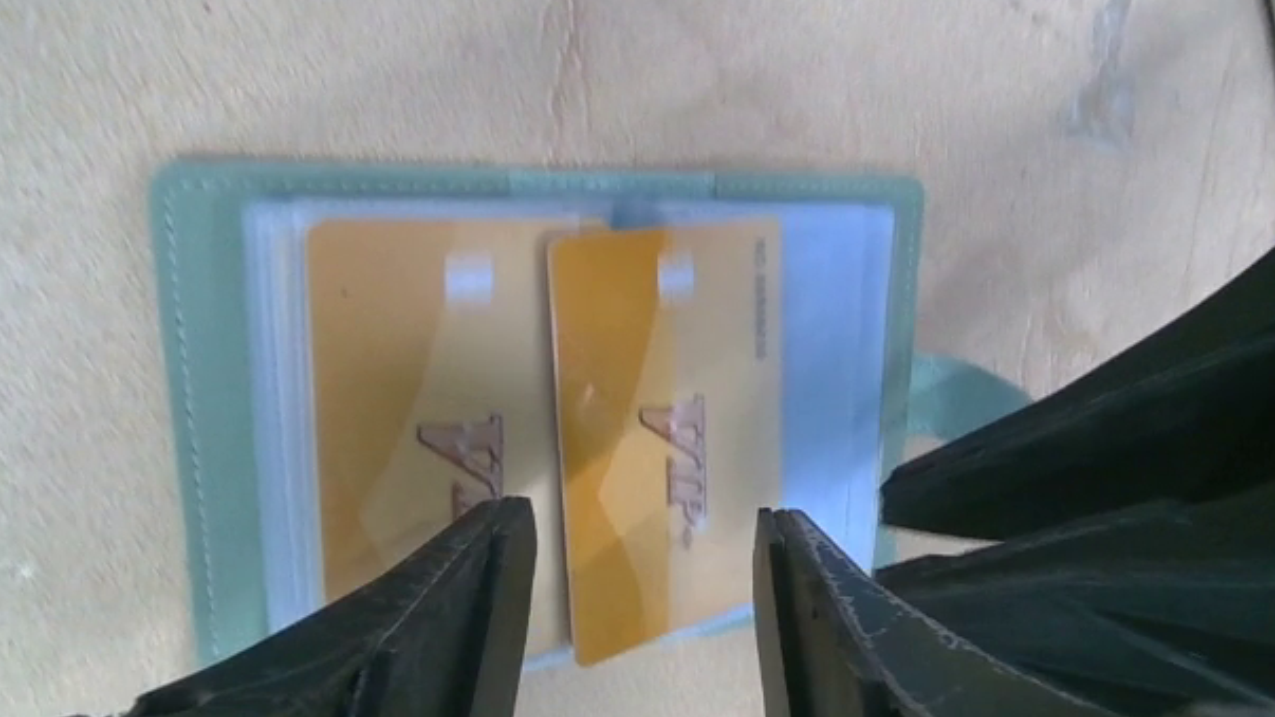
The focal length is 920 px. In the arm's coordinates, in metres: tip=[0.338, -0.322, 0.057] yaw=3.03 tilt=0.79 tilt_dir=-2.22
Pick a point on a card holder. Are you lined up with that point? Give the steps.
Card holder: at (204, 411)
Going straight down, the gripper lands at: (575, 470)
Error right in the picture: about -0.062 m
Error up in the picture: about 0.015 m
Picture right, in the arm's axes = (cos(yaw), sin(yaw)) = (cos(3.03), sin(3.03)) = (-0.994, 0.111)
Picture up, in the arm's axes = (-sin(yaw), cos(yaw)) = (-0.111, -0.994)
Move = error right * picture right + error up * picture up = -0.062 * (-0.994, 0.111) + 0.015 * (-0.111, -0.994) = (0.060, -0.022) m
Target = tip + move = (0.338, -0.322) + (0.060, -0.022) = (0.398, -0.344) m
Distance to move = sqrt(0.060^2 + (-0.022)^2) = 0.064 m
Lined up (within 0.02 m)? 0.064 >= 0.02, so no
